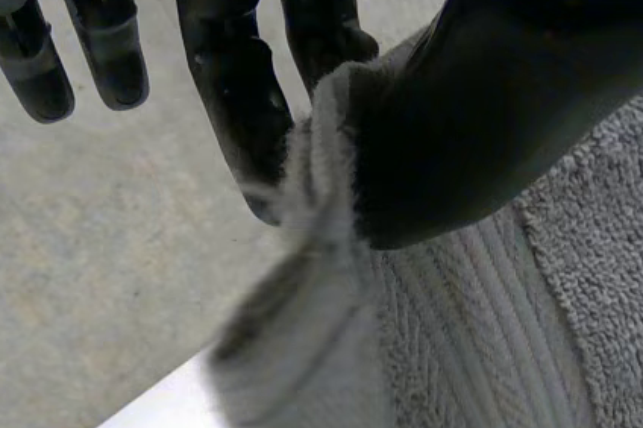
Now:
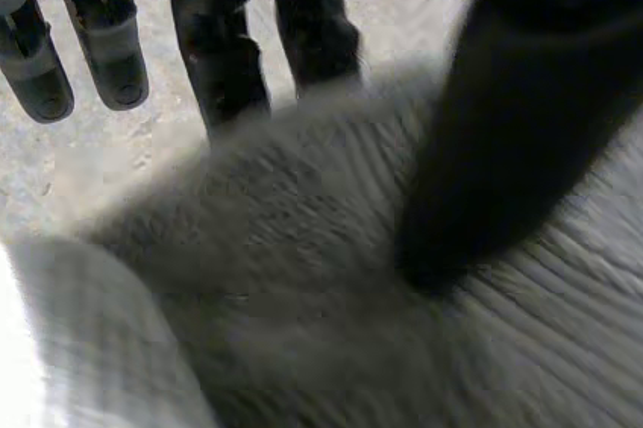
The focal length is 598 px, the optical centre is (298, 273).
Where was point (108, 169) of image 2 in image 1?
[124, 264]
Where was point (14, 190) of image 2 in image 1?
[55, 276]
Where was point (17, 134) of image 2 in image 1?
[62, 236]
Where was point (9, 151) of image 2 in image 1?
[55, 248]
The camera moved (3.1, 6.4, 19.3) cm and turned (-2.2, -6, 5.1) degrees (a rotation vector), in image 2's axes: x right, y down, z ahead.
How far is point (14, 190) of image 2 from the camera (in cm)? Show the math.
In image 1: (55, 276)
Lens distortion: small
Without the rotation = (55, 276) rotated by (2.2, 6, -5.1) degrees = (125, 271)
Shift in x = 125 - 14 = 111 px
Pixels from centre = 125 - 298 = -173 px
Depth = (focal length · move right - pixels from centre · move ahead) / shift = (598 · 3.1 - (-173) · 19.3) / 111 = (1853.8 - (-3338.9)) / 111 = 5192.7 / 111 = 46.8 cm
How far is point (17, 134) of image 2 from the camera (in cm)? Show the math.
In image 1: (62, 236)
Lens distortion: small
Without the rotation = (62, 236) rotated by (2.2, 6, -5.1) degrees = (128, 232)
Shift in x = 128 - 17 = 111 px
Pixels from centre = 128 - 298 = -170 px
Depth = (focal length · move right - pixels from centre · move ahead) / shift = (598 · 3.1 - (-170) · 19.3) / 111 = (1853.8 - (-3281)) / 111 = 5134.8 / 111 = 46.3 cm
